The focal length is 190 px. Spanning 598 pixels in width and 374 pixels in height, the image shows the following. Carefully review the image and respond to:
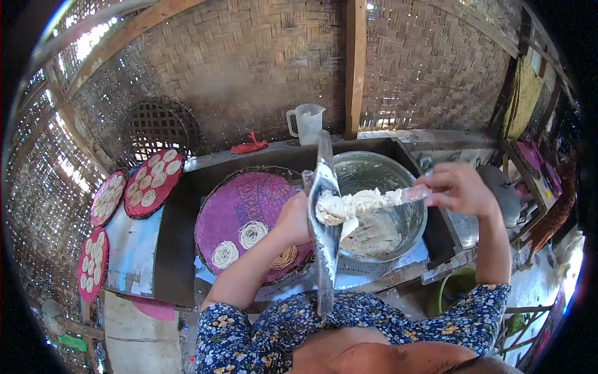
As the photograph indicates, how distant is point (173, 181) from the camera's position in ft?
1.92

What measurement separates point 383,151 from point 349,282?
0.57 metres

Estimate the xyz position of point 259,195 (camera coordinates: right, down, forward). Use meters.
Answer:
(-0.120, 0.023, 0.574)

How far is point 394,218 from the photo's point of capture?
2.303ft

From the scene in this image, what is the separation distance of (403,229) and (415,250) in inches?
4.09

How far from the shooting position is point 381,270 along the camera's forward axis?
0.58 meters

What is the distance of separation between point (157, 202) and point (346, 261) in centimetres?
70.2

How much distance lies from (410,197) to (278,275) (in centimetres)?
34.3

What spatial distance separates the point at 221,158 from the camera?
2.860 feet

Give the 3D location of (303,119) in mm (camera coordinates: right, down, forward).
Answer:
(21, -296, 793)

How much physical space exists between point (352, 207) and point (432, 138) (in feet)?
3.07

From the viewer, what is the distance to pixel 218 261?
45.3 cm

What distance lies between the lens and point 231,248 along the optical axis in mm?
474

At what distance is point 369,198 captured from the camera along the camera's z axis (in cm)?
25.6

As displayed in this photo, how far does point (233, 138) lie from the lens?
2.804ft

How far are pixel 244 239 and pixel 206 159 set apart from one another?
1.870 feet

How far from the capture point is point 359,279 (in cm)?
58.2

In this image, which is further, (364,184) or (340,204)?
(364,184)

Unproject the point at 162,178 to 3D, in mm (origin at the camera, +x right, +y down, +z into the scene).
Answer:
(-526, -38, 599)
